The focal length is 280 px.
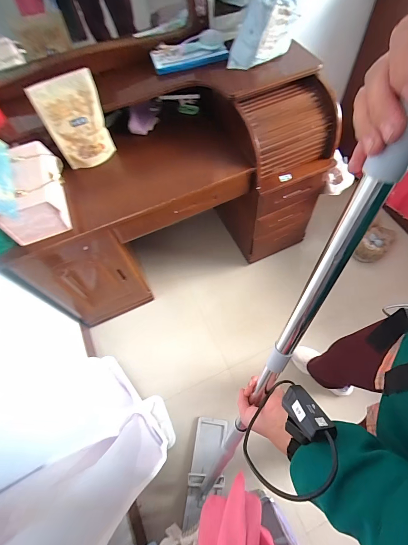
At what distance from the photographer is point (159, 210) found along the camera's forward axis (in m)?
0.888

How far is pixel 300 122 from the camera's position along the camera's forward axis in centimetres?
90.3

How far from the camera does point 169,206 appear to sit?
0.887m

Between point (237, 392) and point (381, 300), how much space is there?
0.869 m

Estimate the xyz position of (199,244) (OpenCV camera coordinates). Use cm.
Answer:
(-2.1, -14.5, 149.7)

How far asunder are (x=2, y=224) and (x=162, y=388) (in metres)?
0.793

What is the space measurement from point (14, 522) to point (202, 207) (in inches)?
32.83

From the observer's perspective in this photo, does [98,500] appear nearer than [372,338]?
No

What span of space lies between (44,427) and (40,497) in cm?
57.0

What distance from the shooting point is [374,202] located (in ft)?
0.711

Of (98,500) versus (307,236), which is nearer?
(98,500)

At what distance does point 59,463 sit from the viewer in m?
0.531

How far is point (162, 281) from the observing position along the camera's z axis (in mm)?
1378

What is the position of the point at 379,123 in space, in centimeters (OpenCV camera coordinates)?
(11.3, -9.5, 17.8)

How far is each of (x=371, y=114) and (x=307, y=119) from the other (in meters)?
0.850

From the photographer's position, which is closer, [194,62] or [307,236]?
[194,62]

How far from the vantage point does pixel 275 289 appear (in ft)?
4.429

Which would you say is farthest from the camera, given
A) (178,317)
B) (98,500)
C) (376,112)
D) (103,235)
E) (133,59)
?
(178,317)

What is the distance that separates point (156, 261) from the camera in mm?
1410

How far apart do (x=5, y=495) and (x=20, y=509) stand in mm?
29

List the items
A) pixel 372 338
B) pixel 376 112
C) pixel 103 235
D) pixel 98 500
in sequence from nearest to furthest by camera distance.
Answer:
pixel 376 112
pixel 372 338
pixel 98 500
pixel 103 235

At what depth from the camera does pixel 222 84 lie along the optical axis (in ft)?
3.303

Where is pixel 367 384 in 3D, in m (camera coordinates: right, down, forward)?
(0.393, 0.270, 0.649)
